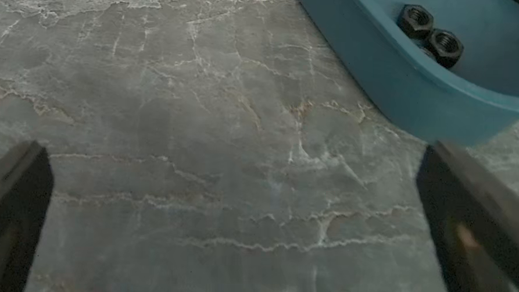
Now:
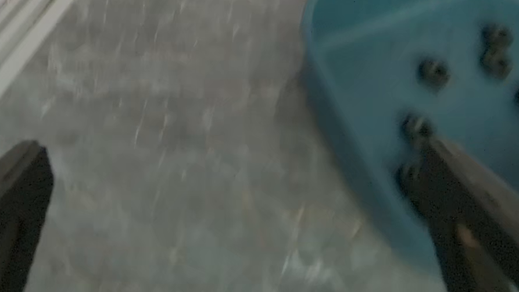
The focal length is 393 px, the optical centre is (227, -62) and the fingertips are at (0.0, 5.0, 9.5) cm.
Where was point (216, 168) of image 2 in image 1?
[205, 73]
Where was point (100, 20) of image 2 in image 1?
out of view
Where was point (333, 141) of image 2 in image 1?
[331, 35]
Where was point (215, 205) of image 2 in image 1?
[208, 108]
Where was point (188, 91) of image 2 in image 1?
[169, 5]
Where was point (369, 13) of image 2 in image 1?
out of view
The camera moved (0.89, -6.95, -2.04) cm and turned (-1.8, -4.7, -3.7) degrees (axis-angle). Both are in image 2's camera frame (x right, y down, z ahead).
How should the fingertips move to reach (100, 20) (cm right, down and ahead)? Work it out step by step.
Match in image 1: out of view, so can't triangulate
Depth by eye ≈ 30.6 cm
Right of the camera ≈ -9.9 cm
Down from the camera ≈ 5.9 cm
From the fingertips = (right, down, depth) - fingertips = (-9.9, 5.9, 30.6) - (0.0, 5.0, 9.5) = (-9.9, 0.9, 21.1) cm
Between the fingers? no
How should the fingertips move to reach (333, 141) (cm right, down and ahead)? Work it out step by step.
Match in image 1: (331, 35)
Lens distortion: small
Without the rotation = (331, 35) rotated by (1.8, 4.7, 3.7) degrees = (359, 32)
Disparity in y = 32 - 141 = -109 px
Pixels from centre = 32 - (-62) = 94 px
Depth = (focal length × move down - pixels from centre × move ahead) / disparity = (393 × (-6.95) - 94 × (-2.04)) / (-109) = (-2731.35 - (-191.76)) / (-109) = -2539.59 / (-109) = 23.3 cm
Right of the camera ≈ 6.3 cm
Down from the camera ≈ 11.3 cm
From the fingertips = (right, down, depth) - fingertips = (6.3, 11.3, 23.3) - (0.0, 5.0, 9.5) = (6.3, 6.3, 13.8) cm
Between the fingers? no
